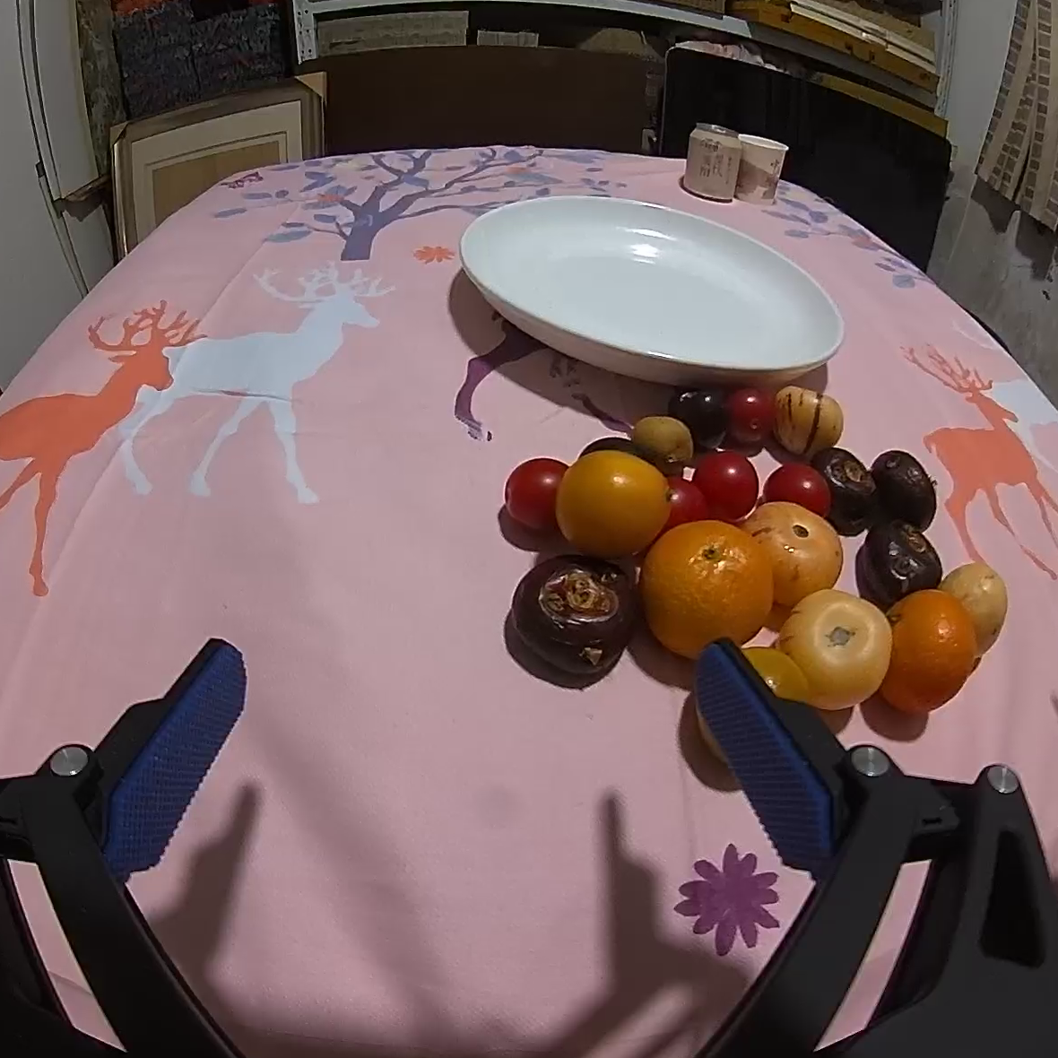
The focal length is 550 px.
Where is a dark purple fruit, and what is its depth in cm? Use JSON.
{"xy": [574, 611], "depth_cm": 17.0}
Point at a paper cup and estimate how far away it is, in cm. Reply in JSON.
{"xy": [763, 158], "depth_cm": 50.8}
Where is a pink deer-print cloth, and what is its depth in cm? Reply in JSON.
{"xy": [434, 854], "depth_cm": 13.4}
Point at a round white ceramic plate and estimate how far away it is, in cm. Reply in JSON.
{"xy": [628, 288], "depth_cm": 35.2}
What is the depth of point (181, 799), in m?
0.076
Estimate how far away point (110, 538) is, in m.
0.205
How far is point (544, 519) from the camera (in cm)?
20.4
